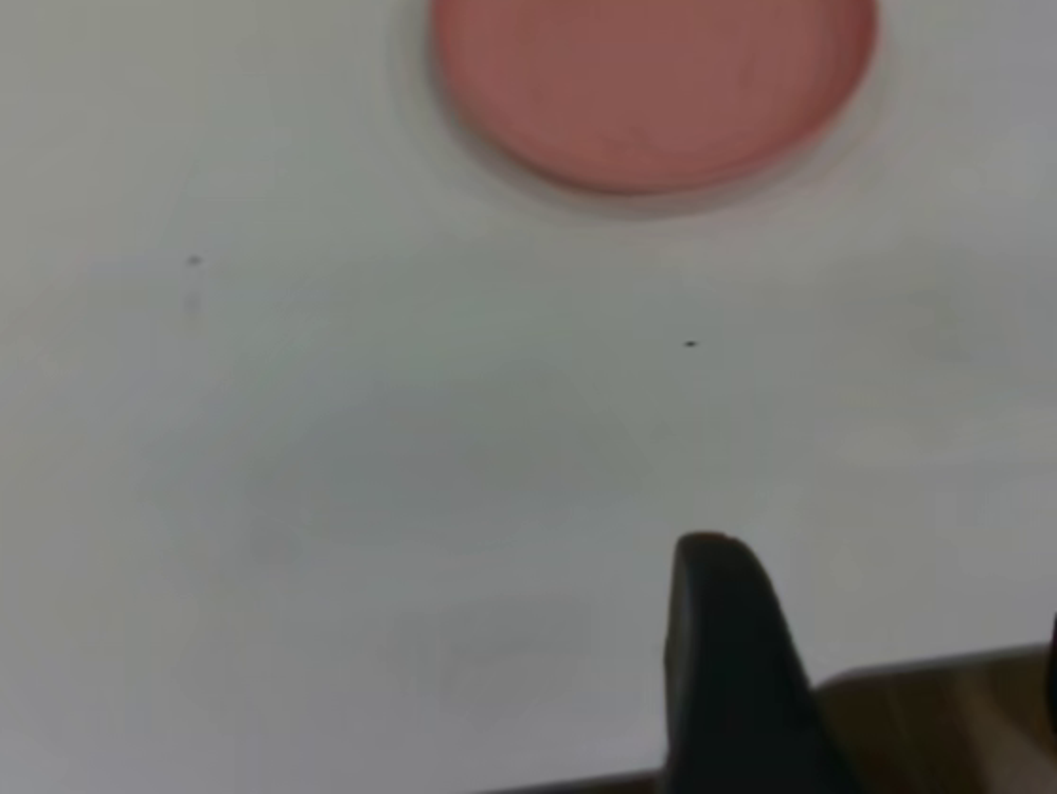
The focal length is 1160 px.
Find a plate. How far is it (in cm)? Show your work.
Pixel: (658, 31)
Opposite edges: (432, 39), (876, 39)
Span in the image = 876 - 432 = 444 px
Physical span ~ 19.8 cm
Depth = focal length * physical span / span in the image = 1160 * 19.8 / 444 = 51.7 cm
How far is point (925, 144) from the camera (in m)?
0.509
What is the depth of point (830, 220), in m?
0.493
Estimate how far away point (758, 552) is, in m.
0.430
